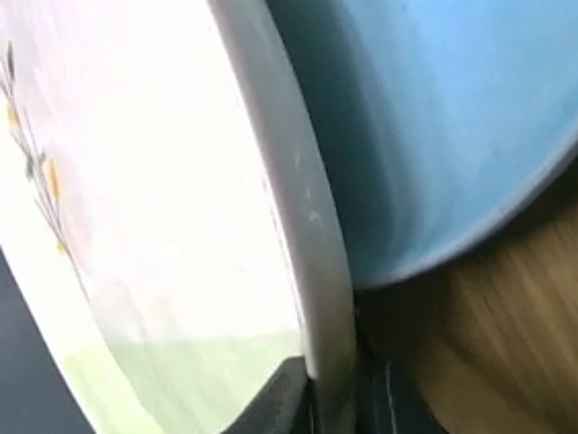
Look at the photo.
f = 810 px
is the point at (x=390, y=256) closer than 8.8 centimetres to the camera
Nope.

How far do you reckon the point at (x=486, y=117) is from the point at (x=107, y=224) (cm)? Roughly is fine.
14 centimetres.

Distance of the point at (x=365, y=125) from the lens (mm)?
146 millimetres.

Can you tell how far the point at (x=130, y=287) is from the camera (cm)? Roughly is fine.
24 centimetres.

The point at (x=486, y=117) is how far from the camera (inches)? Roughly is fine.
5 inches.

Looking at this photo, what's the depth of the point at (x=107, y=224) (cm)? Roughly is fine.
24 centimetres.

